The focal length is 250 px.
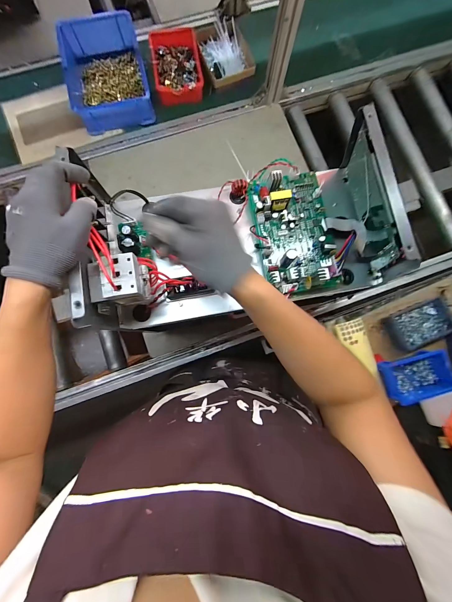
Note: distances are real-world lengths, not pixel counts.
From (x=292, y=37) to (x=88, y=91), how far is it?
0.57 metres

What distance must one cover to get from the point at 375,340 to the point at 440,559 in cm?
53.8

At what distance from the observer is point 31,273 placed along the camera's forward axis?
0.25m

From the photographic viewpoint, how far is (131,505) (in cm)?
17.3

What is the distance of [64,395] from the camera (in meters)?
0.63

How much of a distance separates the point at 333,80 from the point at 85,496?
1124 millimetres

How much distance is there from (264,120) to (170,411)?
0.83 metres

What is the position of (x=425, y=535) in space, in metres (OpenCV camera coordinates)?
(0.134, 0.157, 0.166)

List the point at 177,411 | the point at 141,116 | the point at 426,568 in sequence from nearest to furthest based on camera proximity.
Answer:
the point at 426,568 < the point at 177,411 < the point at 141,116

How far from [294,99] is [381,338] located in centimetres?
76.0

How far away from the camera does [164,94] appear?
0.71 m

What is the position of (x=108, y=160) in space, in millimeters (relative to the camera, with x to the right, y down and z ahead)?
(-337, -405, 716)

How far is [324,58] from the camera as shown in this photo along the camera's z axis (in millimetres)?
798

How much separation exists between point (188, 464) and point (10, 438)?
193 millimetres

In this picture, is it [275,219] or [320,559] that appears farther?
[275,219]

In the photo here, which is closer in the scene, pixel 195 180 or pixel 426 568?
pixel 426 568

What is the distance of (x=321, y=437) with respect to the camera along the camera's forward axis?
0.765 ft

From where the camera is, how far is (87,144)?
2.369ft

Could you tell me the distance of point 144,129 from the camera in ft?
2.42

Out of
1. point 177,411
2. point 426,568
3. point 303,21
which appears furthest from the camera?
point 303,21

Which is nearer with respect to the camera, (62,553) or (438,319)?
(62,553)

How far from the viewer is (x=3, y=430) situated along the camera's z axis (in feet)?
0.81

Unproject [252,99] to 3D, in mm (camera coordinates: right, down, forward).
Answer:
(81, -607, 749)
